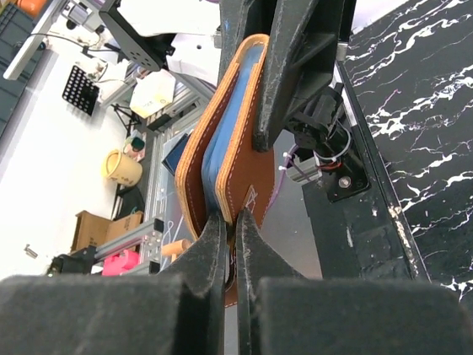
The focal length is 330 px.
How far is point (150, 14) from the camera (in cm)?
37.7
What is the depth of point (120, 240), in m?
0.872
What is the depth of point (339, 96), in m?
0.479
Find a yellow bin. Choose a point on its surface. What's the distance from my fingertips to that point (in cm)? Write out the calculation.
Where the fingertips would meet: pixel (233, 217), depth: about 14.9 cm
Yellow bin: pixel (122, 169), depth: about 251.6 cm
Ahead = object depth - fingertip depth = 251.6 - 14.9 = 236.7 cm
Right of the fingertips: about -86.5 cm
Down from the fingertips: about -4.9 cm
Straight-line distance = sqrt(ahead^2 + right^2 + down^2) = sqrt(236.7^2 + (-86.5)^2 + (-4.9)^2) = 252.1 cm
